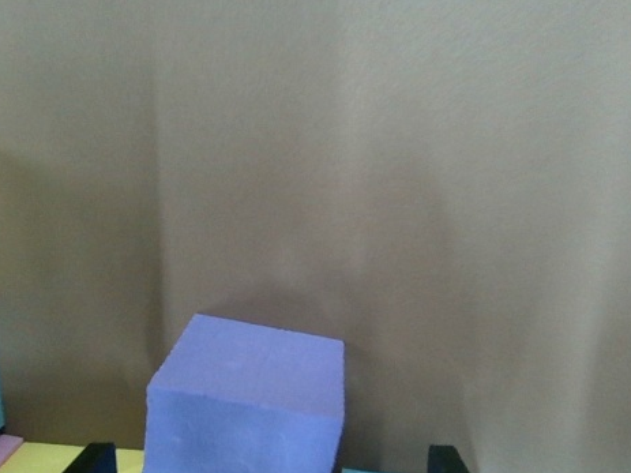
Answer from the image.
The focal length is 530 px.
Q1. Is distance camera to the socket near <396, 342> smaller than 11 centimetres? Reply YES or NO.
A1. I don't see the socket anywhere in the frame.

